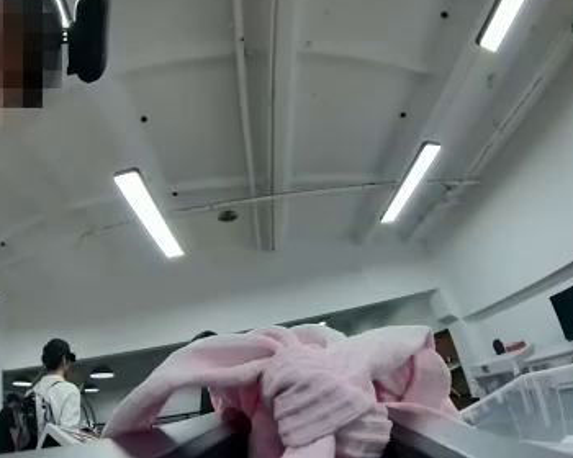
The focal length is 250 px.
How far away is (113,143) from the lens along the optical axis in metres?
2.232

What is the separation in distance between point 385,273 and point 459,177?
6.185 feet

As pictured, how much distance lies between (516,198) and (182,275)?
15.553 feet

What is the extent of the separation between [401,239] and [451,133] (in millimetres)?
2200

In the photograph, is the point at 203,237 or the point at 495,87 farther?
the point at 203,237

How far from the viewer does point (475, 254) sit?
307.7 centimetres

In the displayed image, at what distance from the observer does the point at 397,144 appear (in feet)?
9.085

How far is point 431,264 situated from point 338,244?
1.771m

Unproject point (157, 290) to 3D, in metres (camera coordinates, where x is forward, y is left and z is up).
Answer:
(3.520, 1.982, -0.871)

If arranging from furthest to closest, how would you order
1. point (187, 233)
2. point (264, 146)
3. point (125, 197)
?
point (187, 233)
point (264, 146)
point (125, 197)

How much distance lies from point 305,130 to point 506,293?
3309 mm

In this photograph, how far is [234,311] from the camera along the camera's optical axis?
3.405 metres

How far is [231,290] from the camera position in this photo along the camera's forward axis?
3.592m

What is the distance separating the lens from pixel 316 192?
2578 mm

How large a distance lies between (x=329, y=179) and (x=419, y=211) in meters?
1.719

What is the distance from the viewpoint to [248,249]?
4.001 metres

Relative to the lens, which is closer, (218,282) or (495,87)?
(495,87)

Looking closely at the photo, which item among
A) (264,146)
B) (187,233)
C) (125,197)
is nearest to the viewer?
(125,197)

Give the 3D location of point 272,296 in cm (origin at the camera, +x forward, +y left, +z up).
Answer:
(356.3, 21.6, -99.7)

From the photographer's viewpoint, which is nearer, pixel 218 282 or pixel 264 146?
pixel 264 146

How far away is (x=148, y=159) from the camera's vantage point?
97.75 inches

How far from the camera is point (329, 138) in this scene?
2.640 m

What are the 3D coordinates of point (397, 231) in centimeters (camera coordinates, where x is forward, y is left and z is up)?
(429.4, -201.0, 0.4)
